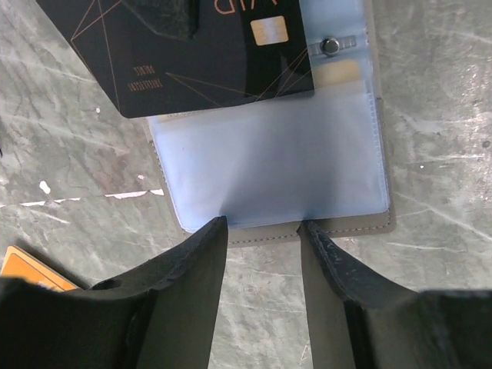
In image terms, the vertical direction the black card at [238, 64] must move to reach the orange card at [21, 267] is down.
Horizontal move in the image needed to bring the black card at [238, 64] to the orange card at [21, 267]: left.
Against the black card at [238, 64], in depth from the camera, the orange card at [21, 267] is farther.
